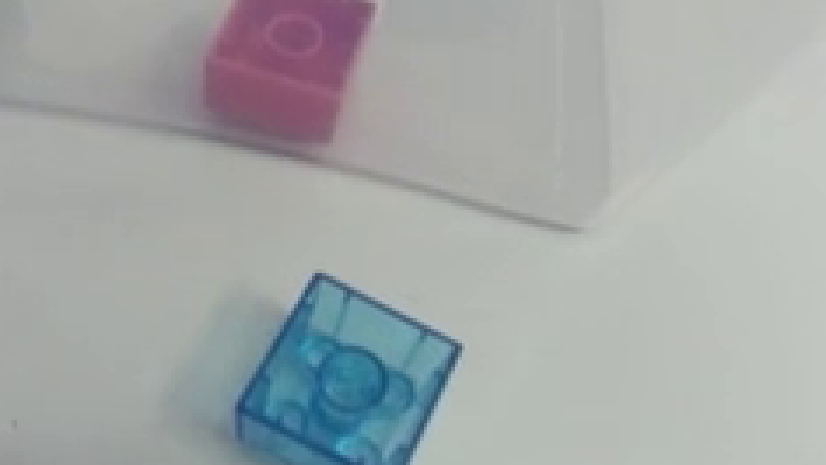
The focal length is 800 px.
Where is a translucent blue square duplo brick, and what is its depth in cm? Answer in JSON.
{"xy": [344, 389], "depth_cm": 14.4}
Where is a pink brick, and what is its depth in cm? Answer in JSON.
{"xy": [292, 40], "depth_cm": 14.8}
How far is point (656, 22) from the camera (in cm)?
12.5
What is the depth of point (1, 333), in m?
0.158
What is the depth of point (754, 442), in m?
0.176
